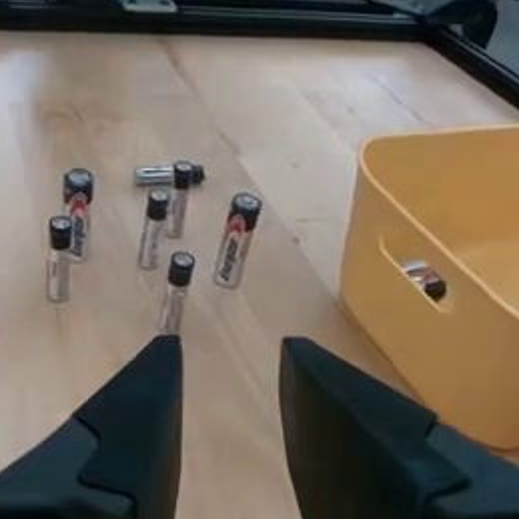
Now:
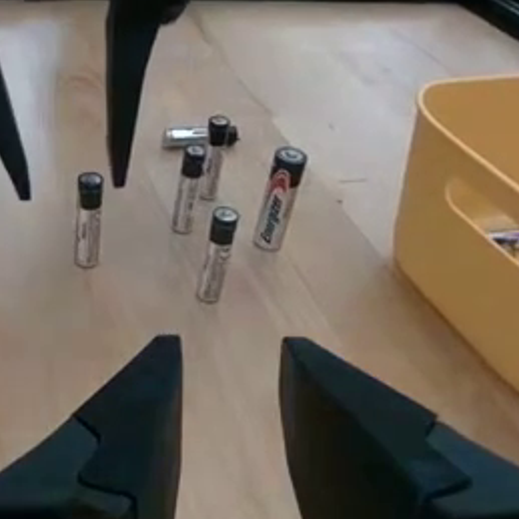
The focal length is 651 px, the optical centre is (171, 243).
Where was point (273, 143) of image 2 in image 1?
[238, 182]
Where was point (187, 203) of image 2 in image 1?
[151, 243]
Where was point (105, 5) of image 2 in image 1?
[86, 39]
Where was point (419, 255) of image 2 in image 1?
[360, 296]
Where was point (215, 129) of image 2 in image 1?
[179, 174]
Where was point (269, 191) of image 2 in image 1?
[226, 234]
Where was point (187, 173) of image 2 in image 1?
[152, 215]
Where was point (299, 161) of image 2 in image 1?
[254, 207]
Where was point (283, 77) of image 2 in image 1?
[252, 114]
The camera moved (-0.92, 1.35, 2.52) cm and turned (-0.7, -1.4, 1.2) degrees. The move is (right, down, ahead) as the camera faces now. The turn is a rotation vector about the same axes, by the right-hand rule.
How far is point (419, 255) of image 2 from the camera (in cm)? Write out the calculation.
Match in image 1: (360, 296)
Lens distortion: small
With the camera's turn undone = (360, 296) rotated by (0.7, 1.4, -1.2) degrees = (378, 284)
Shift in x = 378 - 419 = -41 px
Pixels from centre = 378 - 171 = 207 px
Depth = (focal length * move right - pixels from centre * move ahead) / shift = (651 * (-0.92) - 207 * 2.52) / (-41) = (-598.92 - 521.64) / (-41) = -1120.56 / (-41) = 27.3 cm
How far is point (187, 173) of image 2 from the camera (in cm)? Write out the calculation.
Match in image 1: (152, 215)
Lens distortion: small
With the camera's turn undone = (152, 215) rotated by (0.7, 1.4, -1.2) degrees = (167, 207)
Shift in y = 207 - 173 = 34 px
Pixels from centre = 207 - 243 = -36 px
Depth = (focal length * move down - pixels from centre * move ahead) / shift = (651 * 1.35 - (-36) * 2.52) / 34 = (878.85 - (-90.72)) / 34 = 969.57 / 34 = 28.5 cm
